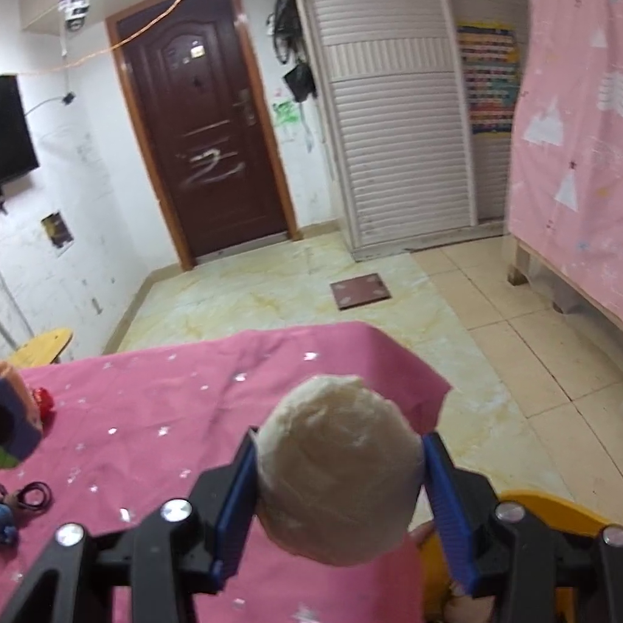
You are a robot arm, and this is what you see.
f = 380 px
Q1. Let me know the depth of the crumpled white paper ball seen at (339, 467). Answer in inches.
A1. About 3.7 inches.

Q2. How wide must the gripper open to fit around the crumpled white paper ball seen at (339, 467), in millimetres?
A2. About 47 millimetres.

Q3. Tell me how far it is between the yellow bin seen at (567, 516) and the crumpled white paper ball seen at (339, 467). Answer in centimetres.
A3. About 27.7 centimetres.

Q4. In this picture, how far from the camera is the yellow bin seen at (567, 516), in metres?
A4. About 0.258 metres.

